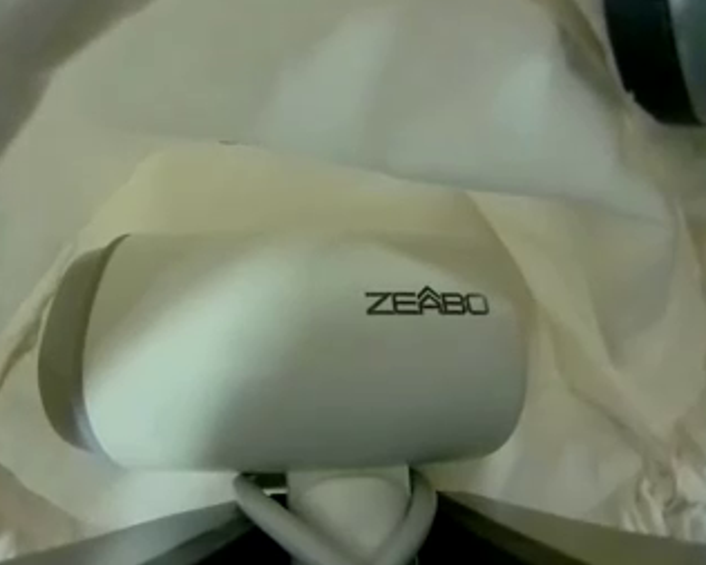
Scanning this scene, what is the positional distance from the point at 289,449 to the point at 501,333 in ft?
0.188

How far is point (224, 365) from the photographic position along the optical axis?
6.9 centimetres

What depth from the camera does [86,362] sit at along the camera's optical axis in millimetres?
68

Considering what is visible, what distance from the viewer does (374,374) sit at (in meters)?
0.071

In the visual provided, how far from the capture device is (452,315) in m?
0.075

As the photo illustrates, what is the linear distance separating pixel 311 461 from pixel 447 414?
0.034m

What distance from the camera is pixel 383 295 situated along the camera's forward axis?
7.5 cm

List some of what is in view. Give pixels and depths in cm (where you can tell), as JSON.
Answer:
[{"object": "hair dryer", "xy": [298, 356], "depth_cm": 7.1}, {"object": "bag", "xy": [307, 54]}]

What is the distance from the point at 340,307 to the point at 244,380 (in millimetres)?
27

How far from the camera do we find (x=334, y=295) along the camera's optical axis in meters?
0.074

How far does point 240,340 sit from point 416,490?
2.27 inches

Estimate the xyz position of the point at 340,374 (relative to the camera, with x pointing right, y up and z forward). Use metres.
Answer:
(-0.003, -0.020, 0.071)

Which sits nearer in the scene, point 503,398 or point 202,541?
point 202,541

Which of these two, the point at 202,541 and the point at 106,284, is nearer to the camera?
the point at 202,541

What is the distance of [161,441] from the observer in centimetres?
6.7

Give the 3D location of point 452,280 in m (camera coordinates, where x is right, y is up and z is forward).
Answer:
(0.024, 0.001, 0.079)

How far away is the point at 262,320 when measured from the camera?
71mm
